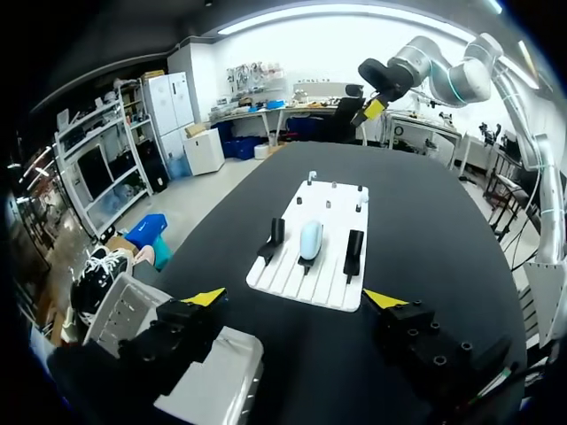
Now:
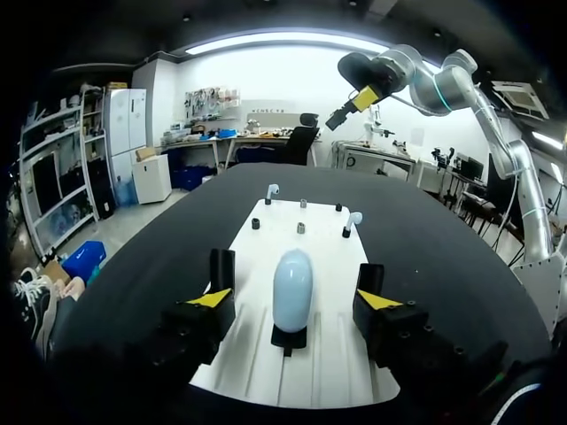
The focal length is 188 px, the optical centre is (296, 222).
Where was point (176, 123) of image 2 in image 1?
[222, 98]
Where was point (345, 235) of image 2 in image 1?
[357, 210]
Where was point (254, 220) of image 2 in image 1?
[298, 198]
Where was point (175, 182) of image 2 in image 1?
[228, 153]
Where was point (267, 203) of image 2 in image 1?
[309, 184]
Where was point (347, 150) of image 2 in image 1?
[394, 120]
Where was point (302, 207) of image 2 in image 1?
[333, 187]
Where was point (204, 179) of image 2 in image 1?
[256, 149]
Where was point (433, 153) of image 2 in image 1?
[480, 128]
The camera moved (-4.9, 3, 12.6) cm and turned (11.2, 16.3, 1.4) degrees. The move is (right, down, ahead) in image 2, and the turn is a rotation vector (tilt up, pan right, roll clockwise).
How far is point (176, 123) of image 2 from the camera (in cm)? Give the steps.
In image 1: (222, 98)
Lens distortion: too large to triangulate
Depth ≈ 260.7 cm
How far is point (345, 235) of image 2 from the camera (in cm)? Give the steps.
In image 1: (357, 210)
Lens distortion: small
With the camera's turn undone = (357, 210) rotated by (-11.2, -16.3, -1.4) degrees = (302, 246)
Disparity in x = 302 - 345 = -43 px
Pixels from centre = 302 - 296 = 6 px
Depth = (focal length × move right - pixels from centre × move ahead) / disparity = (188 × (-4.9) - 6 × 12.6) / (-43) = (-921.2 - 75.6) / (-43) = -996.8 / (-43) = 23.2 cm
